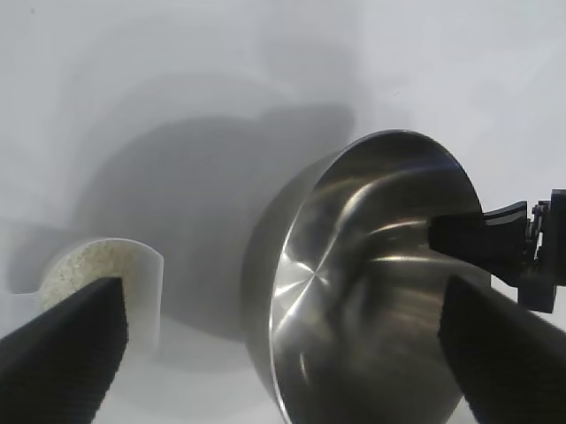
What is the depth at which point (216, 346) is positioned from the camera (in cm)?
33.7

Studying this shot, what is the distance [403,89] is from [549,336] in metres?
0.343

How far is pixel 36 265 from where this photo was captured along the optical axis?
0.290 meters

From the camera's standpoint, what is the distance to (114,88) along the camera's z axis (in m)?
0.313

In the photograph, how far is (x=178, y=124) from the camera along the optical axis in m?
0.333

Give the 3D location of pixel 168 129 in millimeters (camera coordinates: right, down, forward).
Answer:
(-87, -51, 330)

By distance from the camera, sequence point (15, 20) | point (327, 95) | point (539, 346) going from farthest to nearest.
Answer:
point (327, 95) > point (15, 20) > point (539, 346)

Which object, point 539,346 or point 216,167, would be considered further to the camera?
point 216,167

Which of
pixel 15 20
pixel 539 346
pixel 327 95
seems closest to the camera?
pixel 539 346

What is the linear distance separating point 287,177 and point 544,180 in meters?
0.315

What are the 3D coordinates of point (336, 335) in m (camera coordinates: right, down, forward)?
(0.037, 0.103, 0.352)

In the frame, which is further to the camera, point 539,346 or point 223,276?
point 223,276

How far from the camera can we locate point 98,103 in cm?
30.8

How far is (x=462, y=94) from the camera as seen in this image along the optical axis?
0.437 m

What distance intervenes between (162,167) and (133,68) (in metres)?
0.070

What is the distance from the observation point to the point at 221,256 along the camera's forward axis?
0.340 metres

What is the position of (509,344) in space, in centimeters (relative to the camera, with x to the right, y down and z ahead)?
(4.4, 2.9, 9.2)

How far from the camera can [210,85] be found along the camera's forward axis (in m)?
0.339

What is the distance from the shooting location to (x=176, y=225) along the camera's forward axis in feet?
1.066

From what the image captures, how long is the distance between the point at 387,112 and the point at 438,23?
9.8cm

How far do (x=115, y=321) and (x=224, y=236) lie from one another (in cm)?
22.4

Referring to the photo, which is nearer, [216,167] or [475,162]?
[216,167]

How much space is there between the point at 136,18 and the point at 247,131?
10.6 cm
